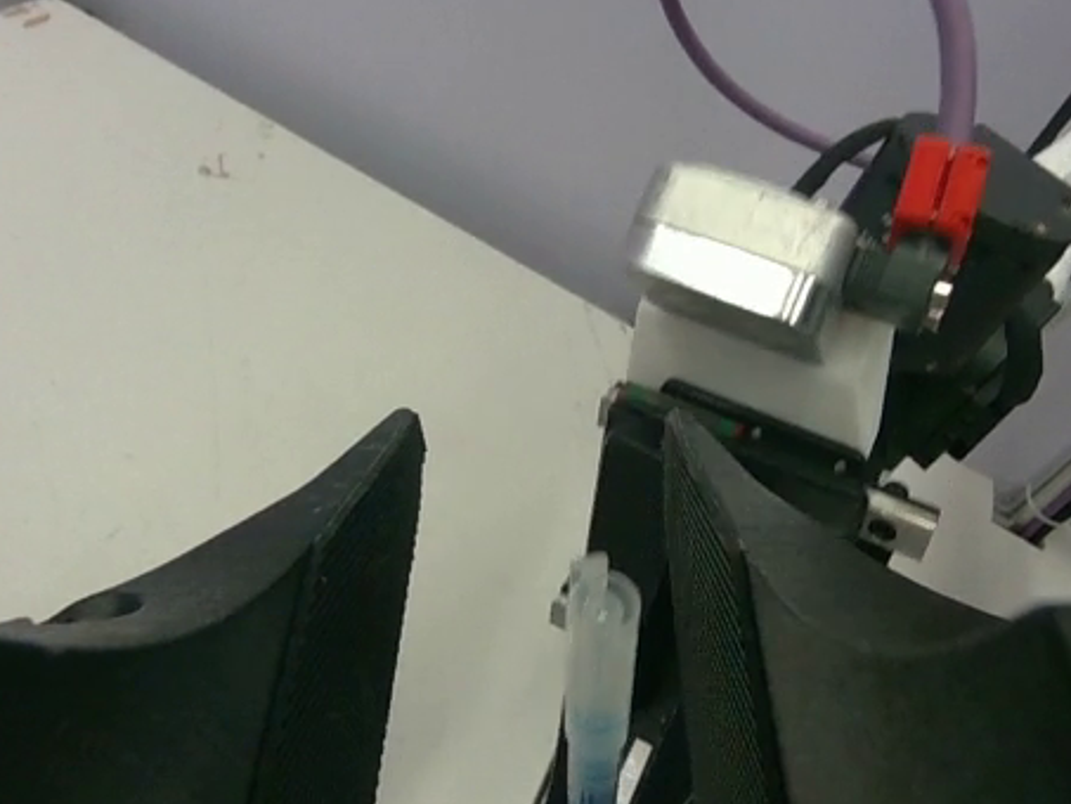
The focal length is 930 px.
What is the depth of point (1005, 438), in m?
0.785
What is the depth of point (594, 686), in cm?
20.6
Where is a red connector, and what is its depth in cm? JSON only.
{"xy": [939, 195], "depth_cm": 17.5}
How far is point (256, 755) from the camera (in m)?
0.075
